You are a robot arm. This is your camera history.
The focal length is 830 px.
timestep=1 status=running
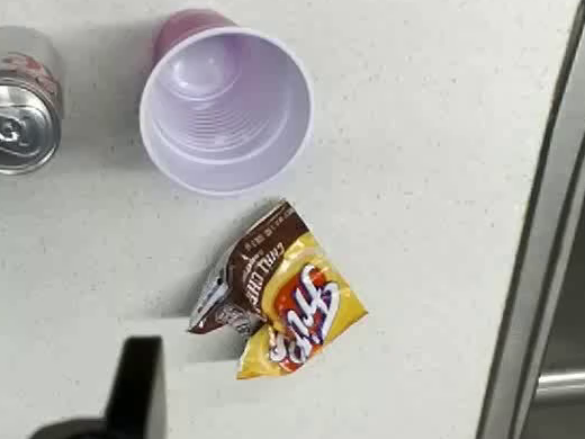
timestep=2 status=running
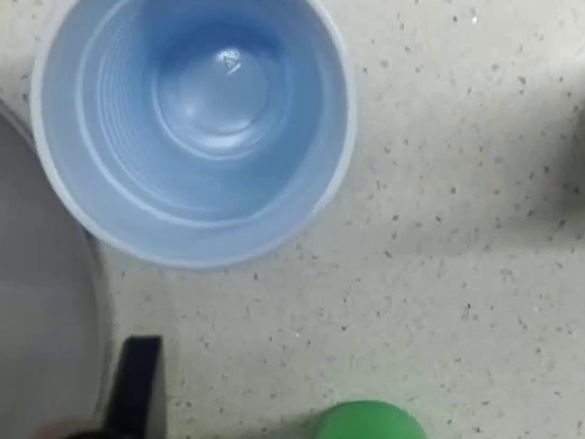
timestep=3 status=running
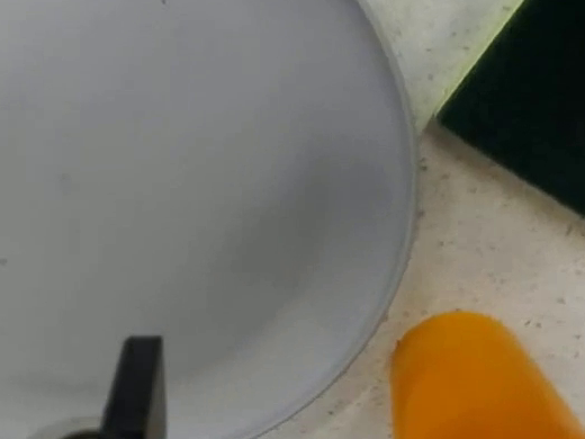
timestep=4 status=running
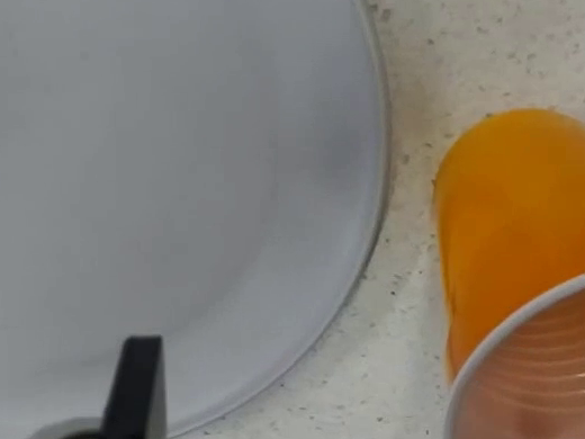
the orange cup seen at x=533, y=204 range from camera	20 centimeters
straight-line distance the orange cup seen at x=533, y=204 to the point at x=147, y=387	11 centimeters
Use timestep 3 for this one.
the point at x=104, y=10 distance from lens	29 centimeters
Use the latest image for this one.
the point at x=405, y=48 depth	27 centimeters
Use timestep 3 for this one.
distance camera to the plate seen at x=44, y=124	31 centimeters
